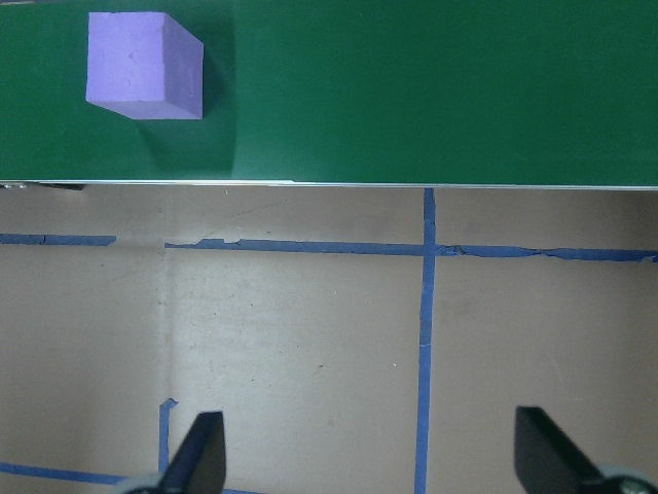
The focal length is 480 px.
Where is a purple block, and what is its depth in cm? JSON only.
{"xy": [142, 78], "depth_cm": 30.8}
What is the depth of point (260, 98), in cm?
36.6
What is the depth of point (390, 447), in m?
0.44
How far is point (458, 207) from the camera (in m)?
0.42
